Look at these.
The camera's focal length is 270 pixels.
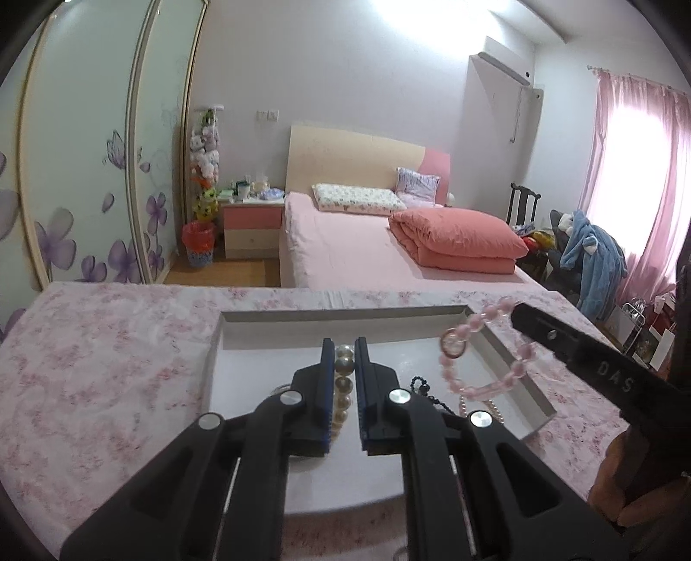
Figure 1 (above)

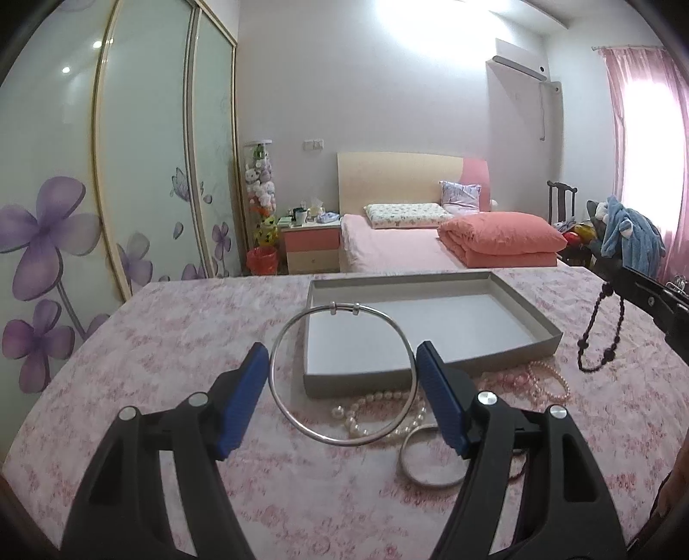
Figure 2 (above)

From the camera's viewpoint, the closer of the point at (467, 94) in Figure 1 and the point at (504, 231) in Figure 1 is the point at (504, 231) in Figure 1.
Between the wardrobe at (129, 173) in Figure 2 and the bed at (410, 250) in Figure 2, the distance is 1.50 meters.
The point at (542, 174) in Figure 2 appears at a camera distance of 2.23 meters.
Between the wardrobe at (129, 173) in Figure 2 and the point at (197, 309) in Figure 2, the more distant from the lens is the wardrobe at (129, 173) in Figure 2.
